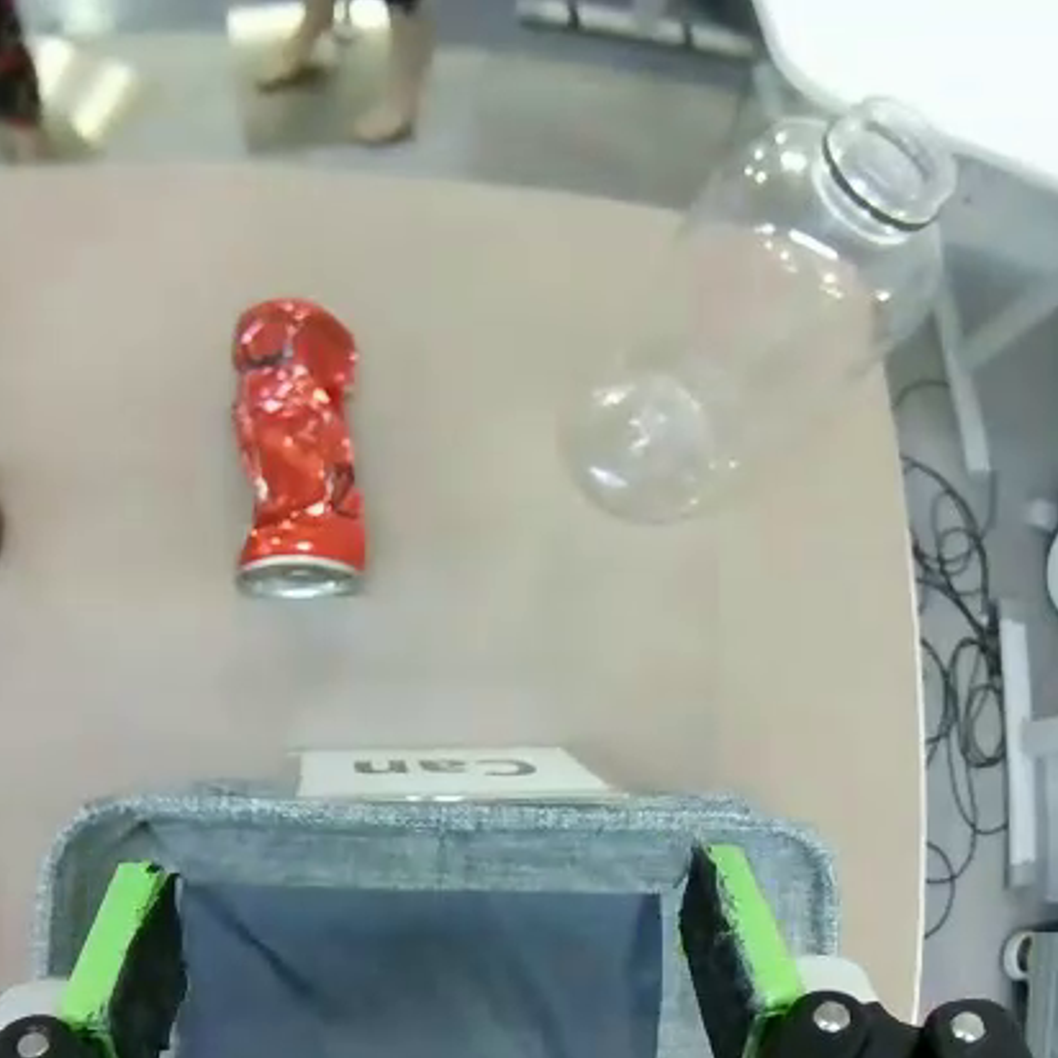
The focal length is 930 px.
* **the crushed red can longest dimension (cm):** 12.6
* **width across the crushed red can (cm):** 4.5
